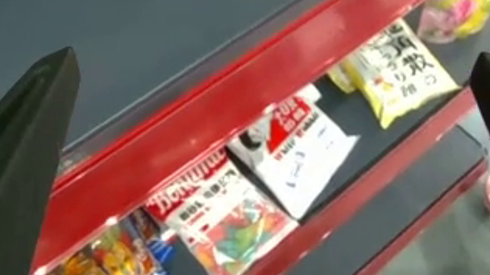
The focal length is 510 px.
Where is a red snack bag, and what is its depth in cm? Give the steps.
Position in the image: (229, 222)
Opposite edges: (185, 245), (253, 185)
Size in pixels = √((253 - 185)² + (245 - 185)²) = 91 px
Actual size ≈ 11.0 cm
Distance from the camera = focal length · actual size / size in pixels = 510 · 11.0 / 91 = 61.6 cm
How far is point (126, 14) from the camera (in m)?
0.302
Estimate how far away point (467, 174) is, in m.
1.093
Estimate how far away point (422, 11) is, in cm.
75.0
